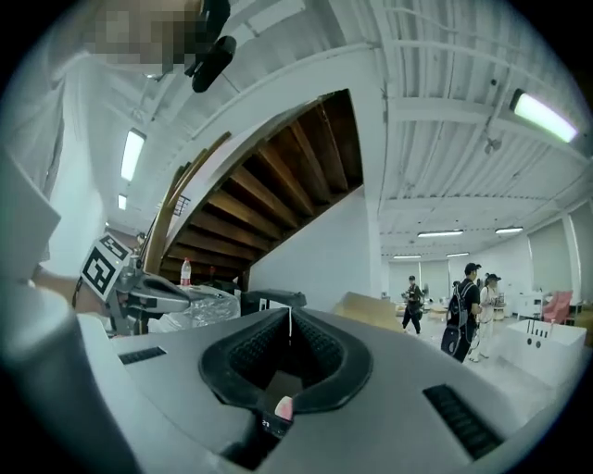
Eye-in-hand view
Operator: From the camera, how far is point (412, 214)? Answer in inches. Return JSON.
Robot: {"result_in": 89.4}
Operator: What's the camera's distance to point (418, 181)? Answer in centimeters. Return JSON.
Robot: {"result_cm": 151.0}
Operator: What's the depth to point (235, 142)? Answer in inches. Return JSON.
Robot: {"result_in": 38.6}
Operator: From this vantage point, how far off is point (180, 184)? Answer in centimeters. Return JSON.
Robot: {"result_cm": 111.4}
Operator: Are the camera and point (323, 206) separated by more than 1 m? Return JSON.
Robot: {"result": true}
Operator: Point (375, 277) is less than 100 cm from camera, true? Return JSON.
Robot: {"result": false}
